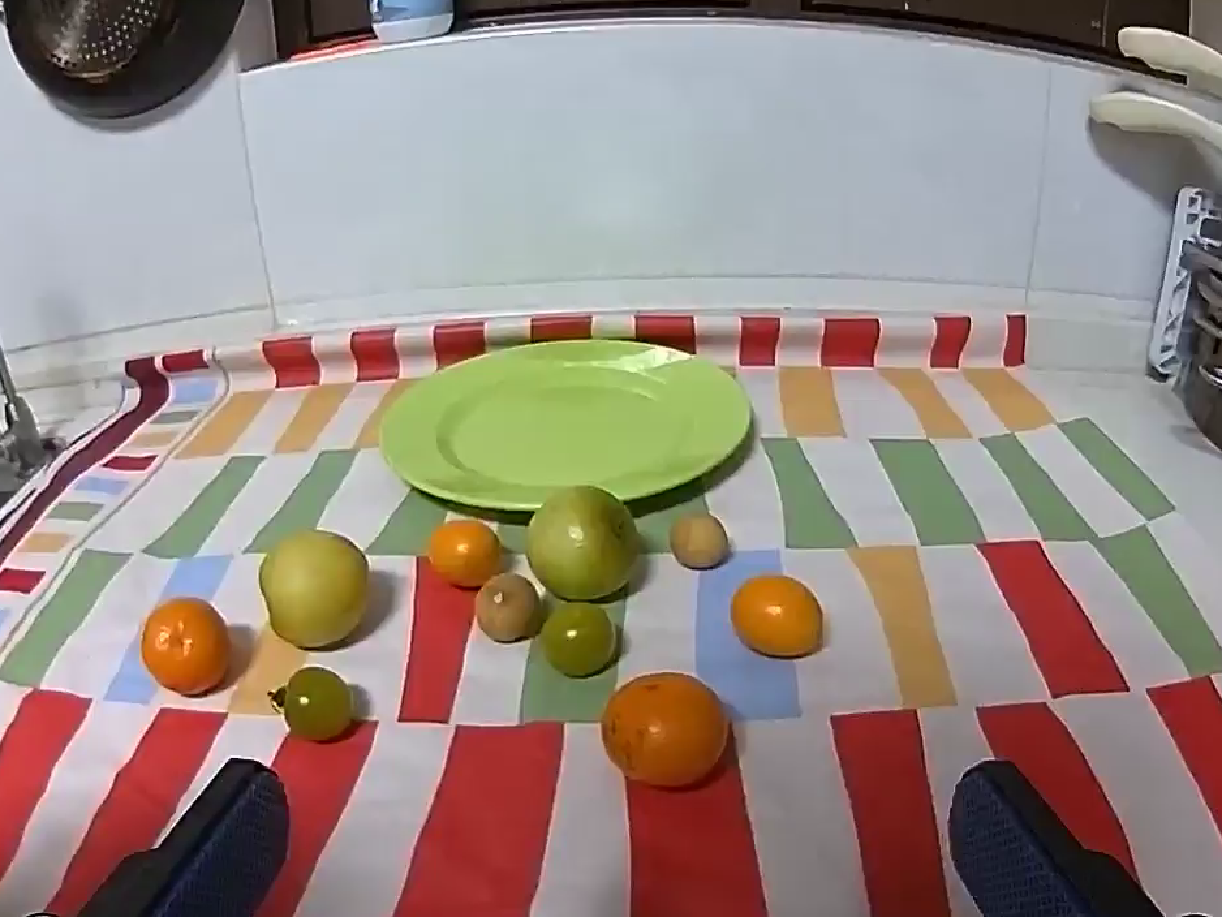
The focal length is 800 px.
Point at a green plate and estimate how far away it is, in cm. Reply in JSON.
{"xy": [511, 426], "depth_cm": 48.7}
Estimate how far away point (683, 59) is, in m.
0.47
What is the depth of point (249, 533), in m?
0.41
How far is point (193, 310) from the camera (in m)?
0.56
